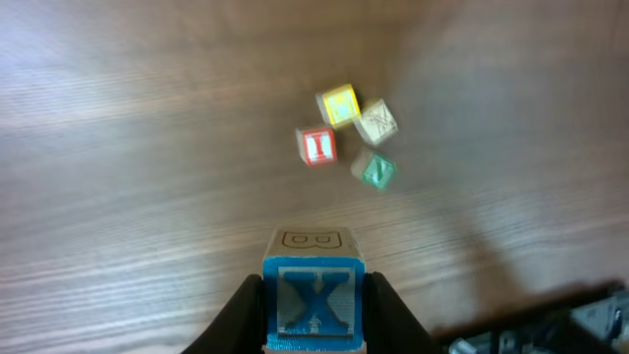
Would a stick that only spans the distance from the camera to the red-edged cube at [315, 139] be long enough to touch the blue-edged cube at [313, 265] from the camera?
1: yes
2: no
=> 1
If this were one lens of a stereo pair, which would show the smaller disparity between left and right images: the red-edged cube at [315, 139] or the blue-edged cube at [313, 265]?
1: the red-edged cube
2: the blue-edged cube
=> 1
